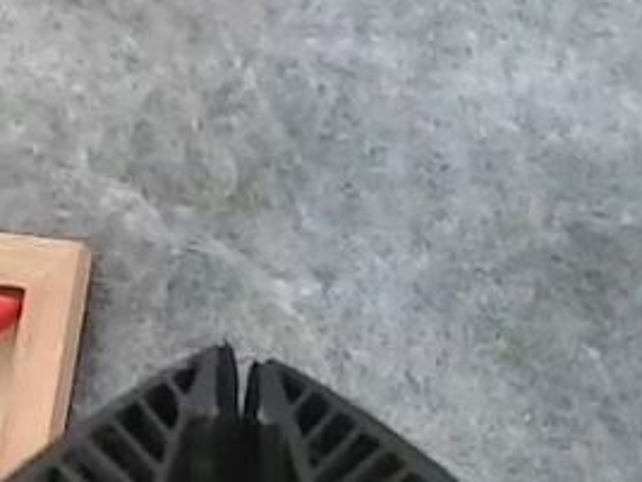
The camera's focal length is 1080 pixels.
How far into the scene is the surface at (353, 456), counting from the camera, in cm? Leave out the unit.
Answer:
11.6
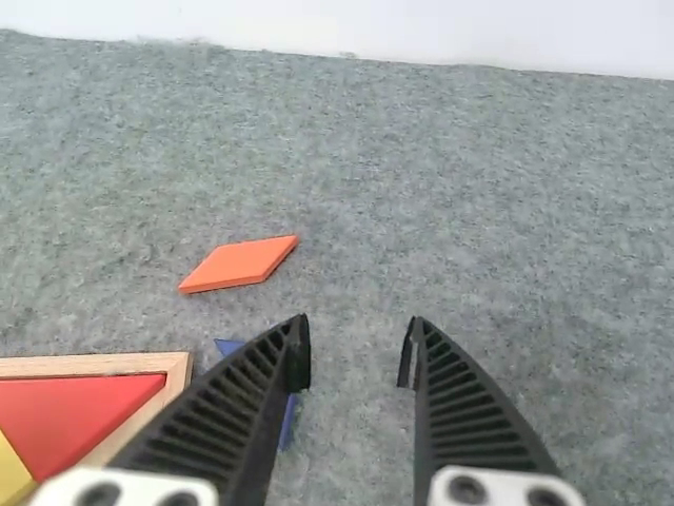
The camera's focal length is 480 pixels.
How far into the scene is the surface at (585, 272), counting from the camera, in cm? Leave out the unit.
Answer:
28.5
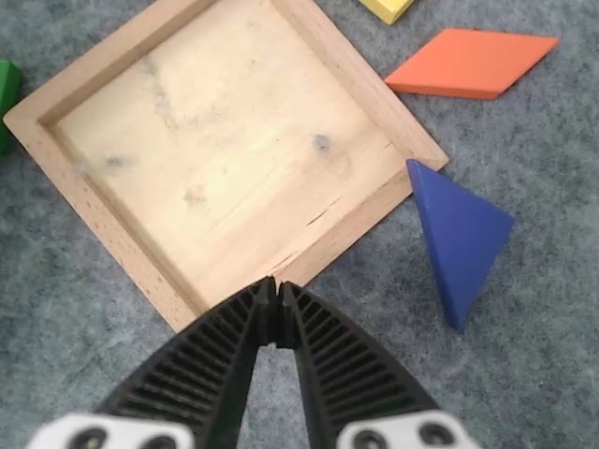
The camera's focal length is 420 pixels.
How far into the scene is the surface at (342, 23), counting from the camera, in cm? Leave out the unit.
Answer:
18.1
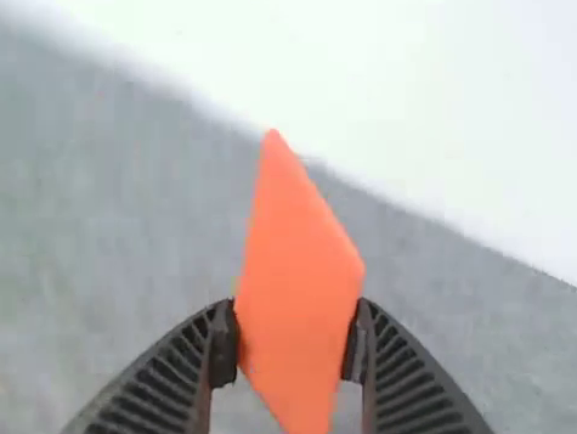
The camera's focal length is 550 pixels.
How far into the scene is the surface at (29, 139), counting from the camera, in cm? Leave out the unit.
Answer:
33.5
